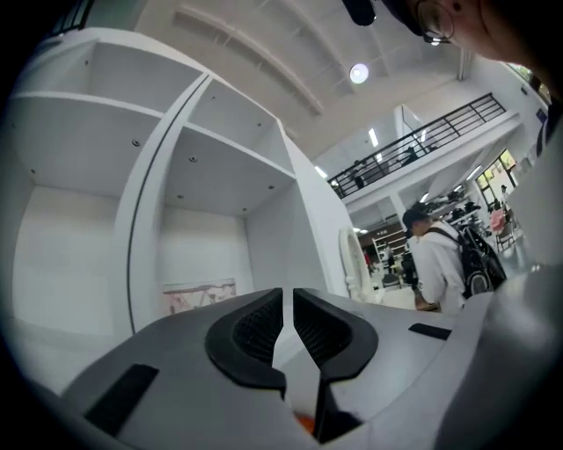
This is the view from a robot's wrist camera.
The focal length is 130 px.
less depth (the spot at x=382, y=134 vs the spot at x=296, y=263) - The spot at x=296, y=263
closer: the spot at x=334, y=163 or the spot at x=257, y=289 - The spot at x=257, y=289
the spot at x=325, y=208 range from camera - 1.15m
